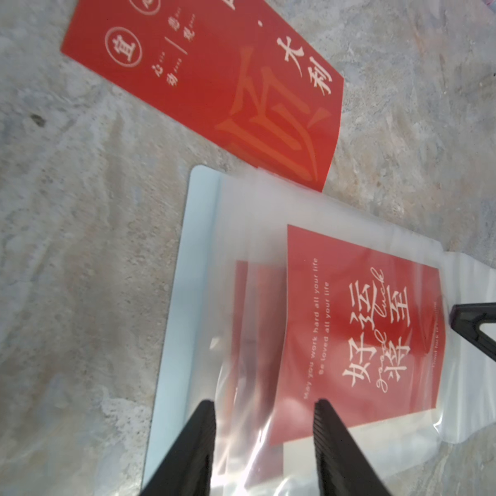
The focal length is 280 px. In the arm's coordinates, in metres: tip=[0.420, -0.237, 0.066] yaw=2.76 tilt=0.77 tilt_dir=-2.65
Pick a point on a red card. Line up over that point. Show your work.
Red card: pixel (363, 352)
Spot straight below the gripper: (212, 370)
Gap right in the picture ≈ 0.073 m
Gap up in the picture ≈ 0.006 m
Picture right, in the arm's axes = (cos(yaw), sin(yaw)) = (cos(2.76), sin(2.76)) = (-0.928, 0.372)
Picture up, in the arm's axes = (-sin(yaw), cos(yaw)) = (-0.372, -0.928)
Move = gap right × picture right + gap up × picture up = 0.073 × (-0.928, 0.372) + 0.006 × (-0.372, -0.928) = (-0.070, 0.022) m
Target = tip + move = (0.420, -0.237) + (-0.070, 0.022) = (0.350, -0.215) m
Distance to move = √((-0.070)² + 0.022²) = 0.073 m
Lined up before the move (within 0.02 m)? 0.073 ≥ 0.02, so no
